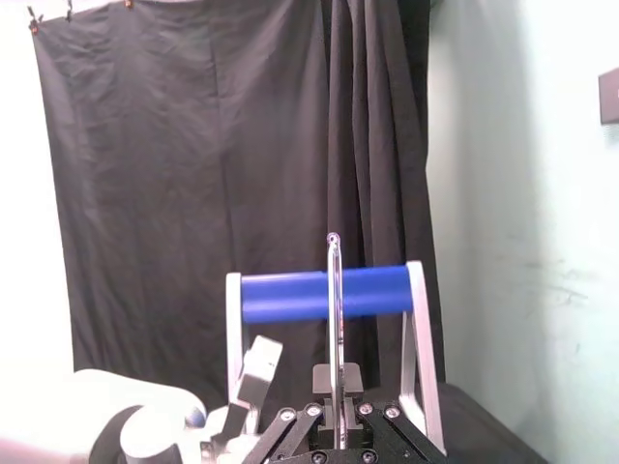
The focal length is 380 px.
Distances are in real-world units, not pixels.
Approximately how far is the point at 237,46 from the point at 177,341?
1048mm

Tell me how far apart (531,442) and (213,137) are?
1.292 m

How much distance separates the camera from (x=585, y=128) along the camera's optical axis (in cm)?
72.6

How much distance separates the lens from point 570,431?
839 mm

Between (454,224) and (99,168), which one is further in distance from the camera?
(99,168)

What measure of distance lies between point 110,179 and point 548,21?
1.391 m

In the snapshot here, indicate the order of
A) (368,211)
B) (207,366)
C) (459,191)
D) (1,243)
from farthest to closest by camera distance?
(1,243)
(207,366)
(459,191)
(368,211)

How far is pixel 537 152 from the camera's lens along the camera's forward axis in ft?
2.806

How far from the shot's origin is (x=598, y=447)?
2.518ft

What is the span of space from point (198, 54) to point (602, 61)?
3.727 ft

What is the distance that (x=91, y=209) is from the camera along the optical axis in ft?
4.613

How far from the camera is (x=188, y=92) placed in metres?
1.302

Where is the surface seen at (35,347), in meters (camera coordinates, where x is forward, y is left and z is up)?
(1.477, 1.089, -0.429)

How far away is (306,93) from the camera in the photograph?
1.207m

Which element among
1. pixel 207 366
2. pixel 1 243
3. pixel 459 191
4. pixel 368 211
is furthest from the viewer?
pixel 1 243

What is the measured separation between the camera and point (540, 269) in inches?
34.76

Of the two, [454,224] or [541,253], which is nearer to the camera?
[541,253]

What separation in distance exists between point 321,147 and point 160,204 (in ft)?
2.020

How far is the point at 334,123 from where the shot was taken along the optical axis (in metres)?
1.099

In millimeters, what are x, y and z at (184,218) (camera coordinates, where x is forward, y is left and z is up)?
(1333, 452, 67)

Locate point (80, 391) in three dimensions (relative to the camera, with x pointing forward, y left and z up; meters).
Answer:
(0.416, 0.257, -0.169)

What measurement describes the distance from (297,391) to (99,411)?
88.3 centimetres

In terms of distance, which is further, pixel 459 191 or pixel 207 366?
pixel 207 366
